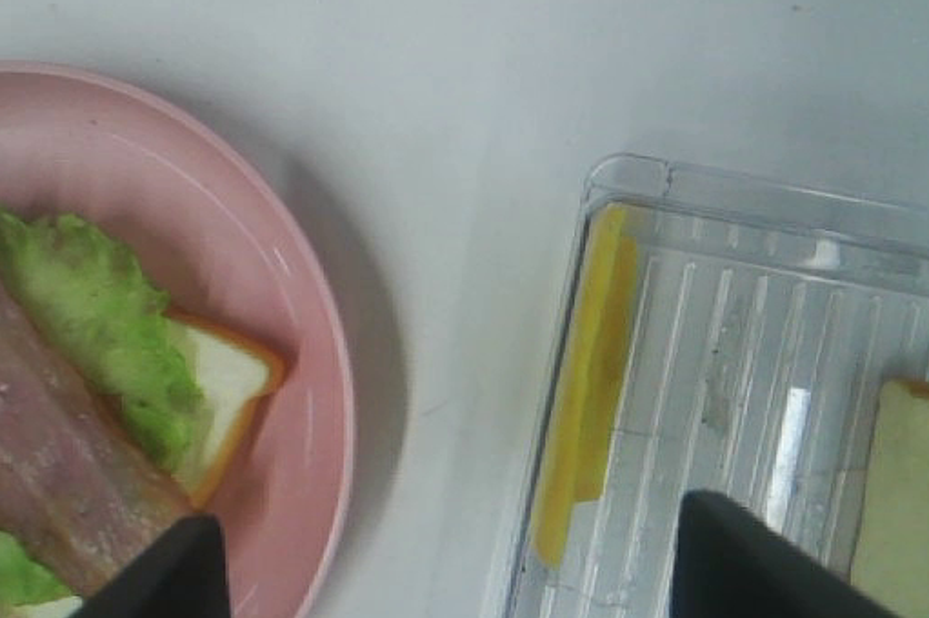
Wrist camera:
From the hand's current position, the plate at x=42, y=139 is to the left.
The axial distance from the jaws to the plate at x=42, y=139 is 18 cm.
